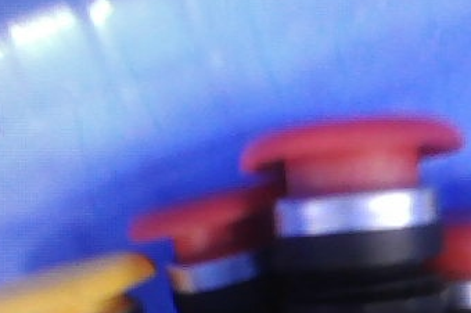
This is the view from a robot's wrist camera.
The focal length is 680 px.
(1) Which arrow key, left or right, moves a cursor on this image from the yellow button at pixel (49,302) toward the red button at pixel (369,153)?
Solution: right
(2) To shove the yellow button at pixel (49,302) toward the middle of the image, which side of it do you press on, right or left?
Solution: left
